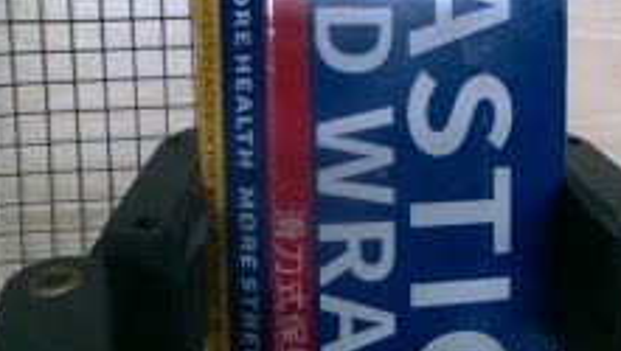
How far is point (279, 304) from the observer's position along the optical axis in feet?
0.255

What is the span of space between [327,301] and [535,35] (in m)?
0.043

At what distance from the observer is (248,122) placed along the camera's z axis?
75mm

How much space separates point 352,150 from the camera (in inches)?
3.00

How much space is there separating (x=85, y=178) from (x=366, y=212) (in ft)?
0.714

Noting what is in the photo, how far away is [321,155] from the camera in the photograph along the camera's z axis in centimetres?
7.6

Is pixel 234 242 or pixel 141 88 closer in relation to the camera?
pixel 234 242

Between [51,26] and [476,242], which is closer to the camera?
[476,242]

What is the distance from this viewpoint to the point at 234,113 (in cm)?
7.6

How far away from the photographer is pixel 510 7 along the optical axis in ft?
0.252

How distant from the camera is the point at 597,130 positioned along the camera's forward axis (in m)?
0.285

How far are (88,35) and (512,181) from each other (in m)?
0.225

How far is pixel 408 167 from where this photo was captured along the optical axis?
0.077m

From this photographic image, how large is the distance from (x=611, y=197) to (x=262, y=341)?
0.156 ft

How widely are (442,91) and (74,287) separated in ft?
0.161

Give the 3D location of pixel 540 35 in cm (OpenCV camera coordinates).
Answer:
(3.0, -1.8, 7.8)

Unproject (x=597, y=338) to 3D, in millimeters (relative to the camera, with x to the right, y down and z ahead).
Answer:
(35, 20, 76)

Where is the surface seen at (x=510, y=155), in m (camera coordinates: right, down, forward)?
(0.026, -0.003, 0.079)

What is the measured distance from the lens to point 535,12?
7.7 cm

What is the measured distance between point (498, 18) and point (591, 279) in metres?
0.035

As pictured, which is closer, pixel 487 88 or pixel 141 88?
pixel 487 88
